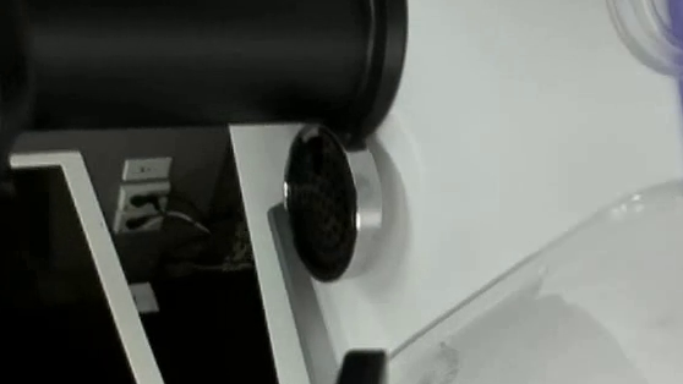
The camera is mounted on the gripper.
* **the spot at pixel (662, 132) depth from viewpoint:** 33.4 cm
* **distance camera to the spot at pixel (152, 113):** 47.4 cm
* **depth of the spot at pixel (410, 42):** 48.5 cm
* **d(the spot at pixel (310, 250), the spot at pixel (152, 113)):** 11.9 cm
